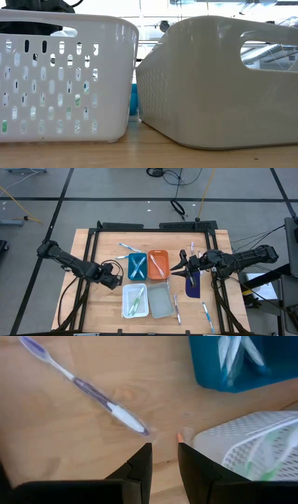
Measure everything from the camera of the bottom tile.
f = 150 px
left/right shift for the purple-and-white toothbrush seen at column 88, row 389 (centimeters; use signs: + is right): -8.4
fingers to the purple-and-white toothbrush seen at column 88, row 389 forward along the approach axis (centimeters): 8.5
